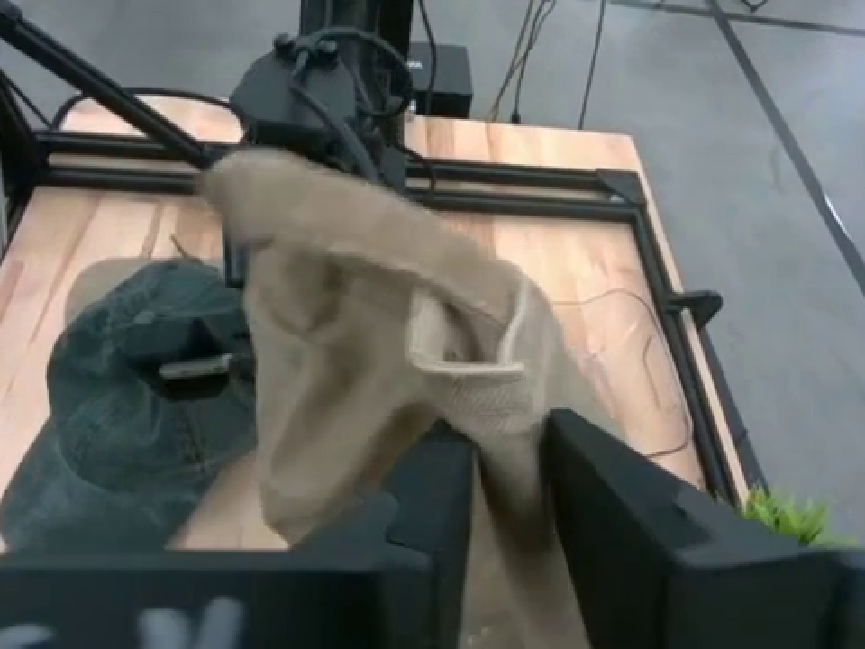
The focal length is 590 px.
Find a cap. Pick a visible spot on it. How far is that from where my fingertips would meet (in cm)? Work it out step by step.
Where the fingertips would meet: at (510, 428), depth: about 10.9 cm
Cap: at (125, 458), depth: about 43.3 cm
Ahead = object depth - fingertip depth = 43.3 - 10.9 = 32.4 cm
Right of the fingertips: about -25.5 cm
Down from the fingertips: about 7.8 cm
Distance = sqrt(ahead^2 + right^2 + down^2) = sqrt(32.4^2 + (-25.5)^2 + 7.8^2) = 42.0 cm
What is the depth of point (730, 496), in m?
0.570
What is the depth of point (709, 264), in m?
1.971
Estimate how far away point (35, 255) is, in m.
0.609
